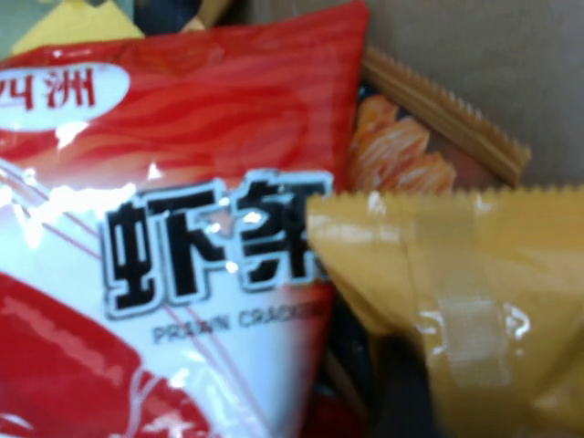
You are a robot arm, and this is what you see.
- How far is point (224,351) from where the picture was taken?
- Measured from the camera, point (224,351) is 90 mm away.
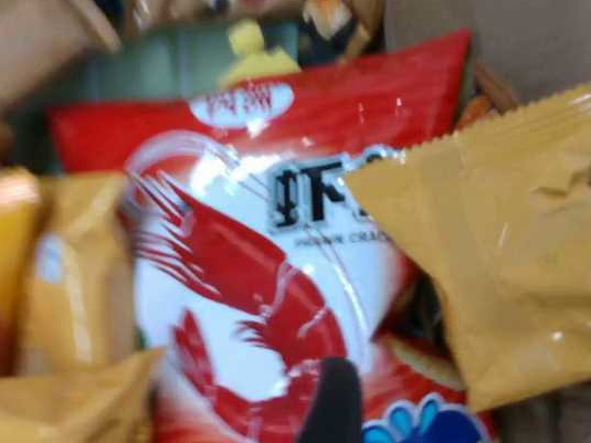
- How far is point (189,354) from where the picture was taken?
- Measured from the camera, point (189,354) is 224 mm away.
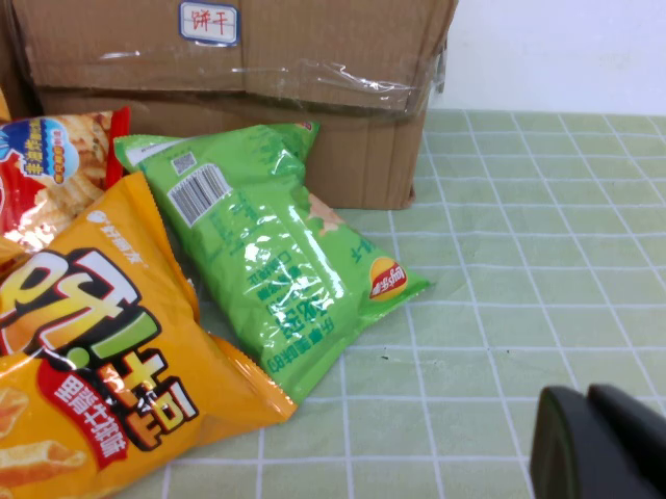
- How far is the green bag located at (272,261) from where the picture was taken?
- Measured from the camera, the green bag located at (272,261) is 366 mm away.
